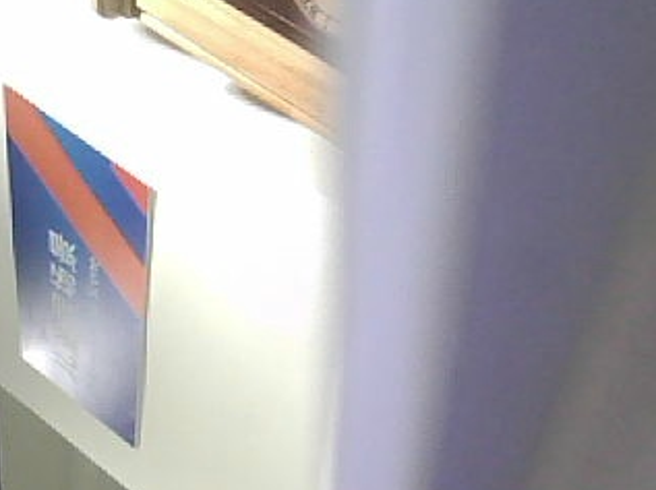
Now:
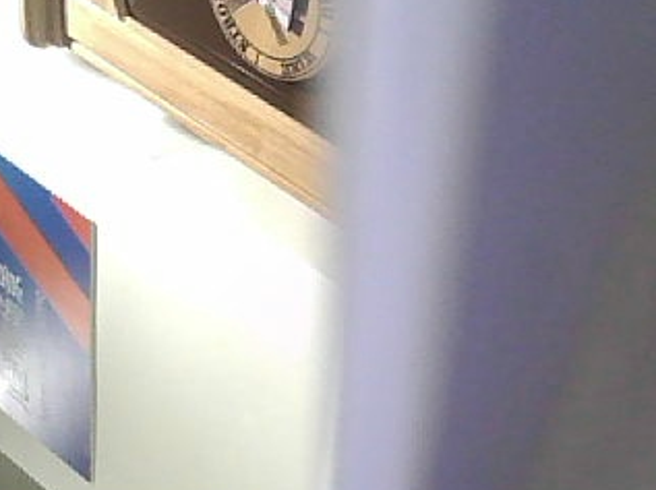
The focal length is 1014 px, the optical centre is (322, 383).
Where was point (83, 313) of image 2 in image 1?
[137, 279]
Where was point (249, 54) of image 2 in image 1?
[318, 20]
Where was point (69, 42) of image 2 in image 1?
[137, 12]
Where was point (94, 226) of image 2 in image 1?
[152, 192]
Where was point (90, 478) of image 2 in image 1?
[134, 444]
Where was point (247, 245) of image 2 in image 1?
[307, 205]
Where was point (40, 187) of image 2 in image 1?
[100, 155]
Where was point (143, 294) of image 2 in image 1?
[200, 258]
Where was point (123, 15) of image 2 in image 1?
out of view
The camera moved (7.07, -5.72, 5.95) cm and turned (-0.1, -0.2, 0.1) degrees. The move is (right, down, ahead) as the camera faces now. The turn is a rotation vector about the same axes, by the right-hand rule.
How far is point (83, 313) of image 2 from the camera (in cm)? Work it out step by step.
Match in image 1: (137, 279)
Lens distortion: small
Without the rotation = (137, 279) rotated by (0.1, 0.2, -0.1) degrees = (140, 278)
Shift in x = 140 - 83 = 57 px
Pixels from centre = 140 - 322 = -182 px
Depth = (focal length * move right - pixels from centre * move ahead) / shift = (1014 * 7.07 - (-182) * 5.95) / 57 = (7168.98 - (-1082.9)) / 57 = 8251.88 / 57 = 144.8 cm
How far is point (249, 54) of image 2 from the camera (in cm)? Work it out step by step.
Match in image 1: (318, 20)
Lens distortion: small
Without the rotation = (318, 20) rotated by (0.1, 0.2, -0.1) degrees = (321, 18)
Shift in x = 321 - 249 = 72 px
Pixels from centre = 321 - 322 = -1 px
Depth = (focal length * move right - pixels from centre * move ahead) / shift = (1014 * 7.07 - (-1) * 5.95) / 72 = (7168.98 - (-5.95)) / 72 = 7174.93 / 72 = 99.7 cm
